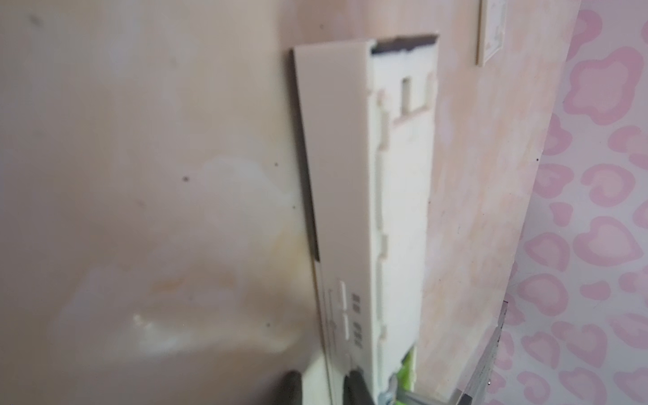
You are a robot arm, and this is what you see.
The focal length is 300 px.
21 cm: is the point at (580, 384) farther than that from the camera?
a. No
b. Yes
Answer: b
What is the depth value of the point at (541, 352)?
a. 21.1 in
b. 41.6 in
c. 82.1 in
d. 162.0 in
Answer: a
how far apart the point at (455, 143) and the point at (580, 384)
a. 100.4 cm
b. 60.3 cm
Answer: b
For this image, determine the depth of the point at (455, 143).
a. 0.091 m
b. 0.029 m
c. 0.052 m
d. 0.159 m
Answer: d
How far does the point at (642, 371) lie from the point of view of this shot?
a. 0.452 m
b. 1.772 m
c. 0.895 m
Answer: a
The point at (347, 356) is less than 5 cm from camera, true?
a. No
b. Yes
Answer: a
